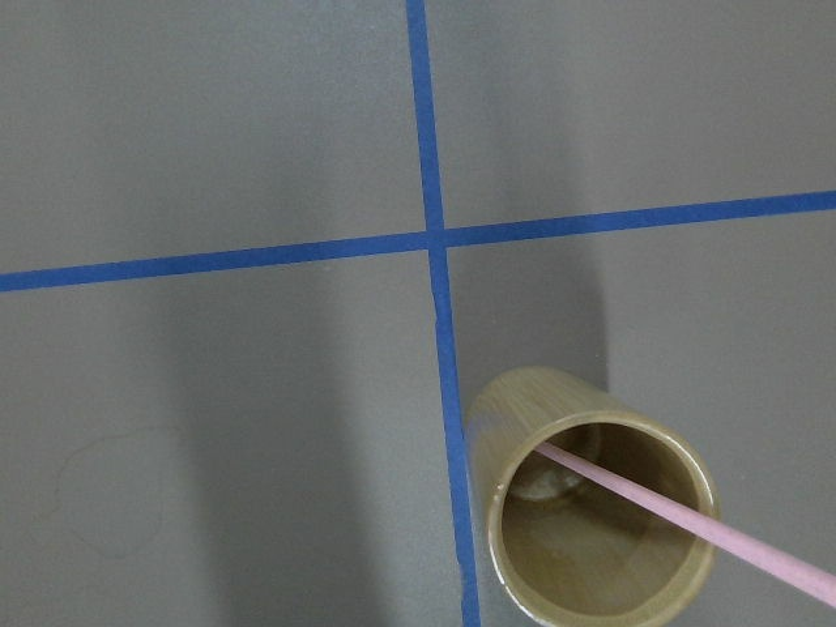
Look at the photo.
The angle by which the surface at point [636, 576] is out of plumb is 0 degrees.
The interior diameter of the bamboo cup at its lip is 3 inches.
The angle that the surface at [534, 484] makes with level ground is 5 degrees.
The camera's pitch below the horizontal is 86 degrees.
